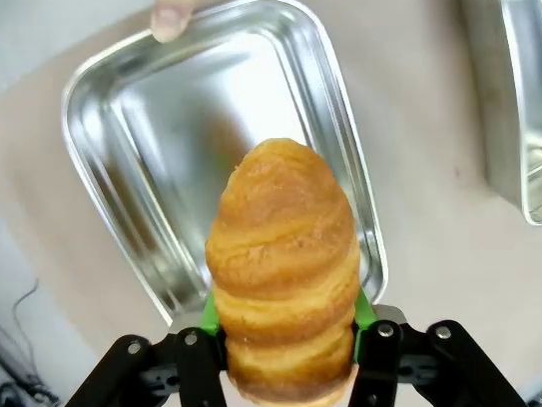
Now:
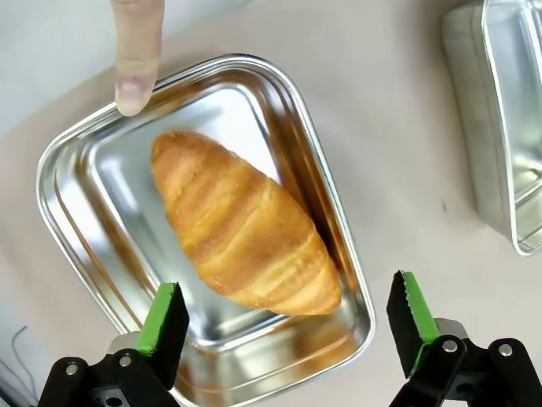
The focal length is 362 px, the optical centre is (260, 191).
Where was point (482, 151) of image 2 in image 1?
[497, 118]
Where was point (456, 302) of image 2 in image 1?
[464, 273]
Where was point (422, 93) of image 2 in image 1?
[441, 58]
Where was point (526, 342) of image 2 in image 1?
[529, 326]
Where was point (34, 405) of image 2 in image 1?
[33, 374]
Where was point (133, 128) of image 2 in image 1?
[159, 68]
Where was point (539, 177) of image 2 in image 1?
out of view
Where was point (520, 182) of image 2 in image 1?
[531, 159]
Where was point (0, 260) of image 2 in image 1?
[14, 201]
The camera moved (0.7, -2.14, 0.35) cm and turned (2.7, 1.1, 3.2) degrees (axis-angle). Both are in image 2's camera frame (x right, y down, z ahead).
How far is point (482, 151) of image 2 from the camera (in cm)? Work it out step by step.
In image 1: (497, 118)
Lens distortion: too large to triangulate
Depth ~ 20.7 cm
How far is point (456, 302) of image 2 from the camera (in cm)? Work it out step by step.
In image 1: (464, 273)
Lens distortion: too large to triangulate
Depth ~ 27.5 cm
